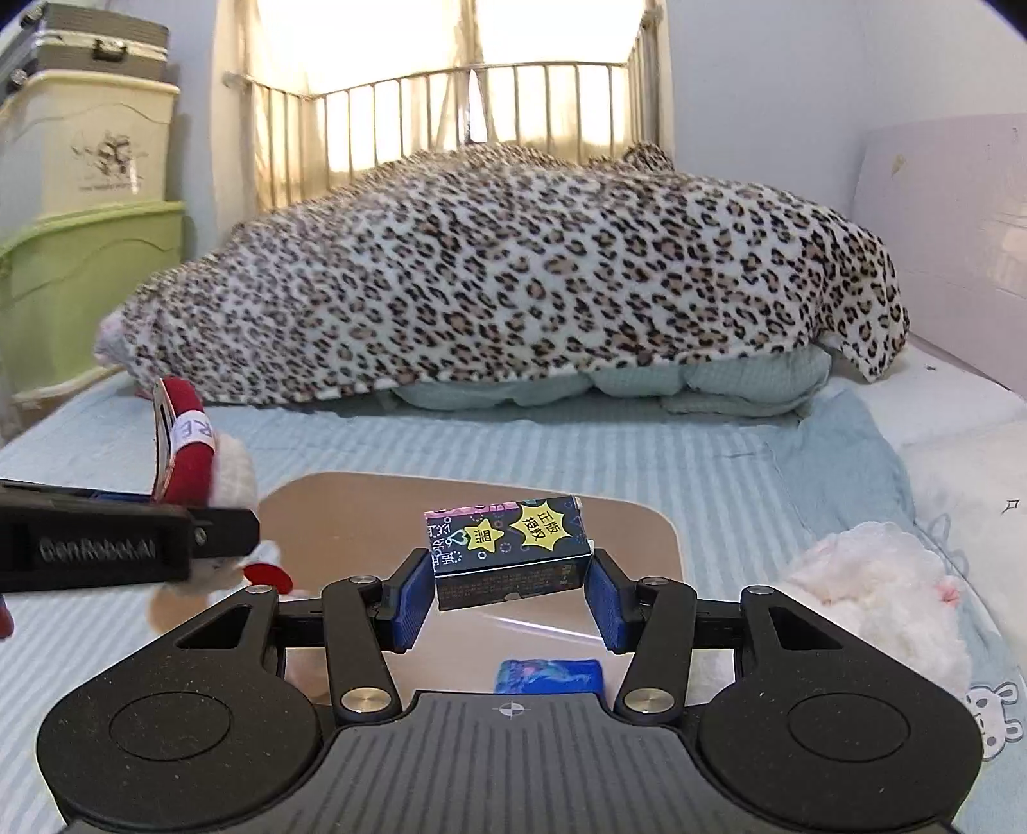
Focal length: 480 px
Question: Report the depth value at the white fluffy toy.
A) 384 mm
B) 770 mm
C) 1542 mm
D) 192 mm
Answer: D

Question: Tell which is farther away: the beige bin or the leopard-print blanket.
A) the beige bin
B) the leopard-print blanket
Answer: B

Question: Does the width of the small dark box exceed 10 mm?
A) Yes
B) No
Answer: A

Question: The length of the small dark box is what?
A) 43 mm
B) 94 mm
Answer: A

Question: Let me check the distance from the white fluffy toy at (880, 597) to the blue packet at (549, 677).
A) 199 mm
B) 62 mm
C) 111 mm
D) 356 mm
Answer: A

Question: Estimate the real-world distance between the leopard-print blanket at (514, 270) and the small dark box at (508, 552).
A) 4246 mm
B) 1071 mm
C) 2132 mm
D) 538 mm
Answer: D

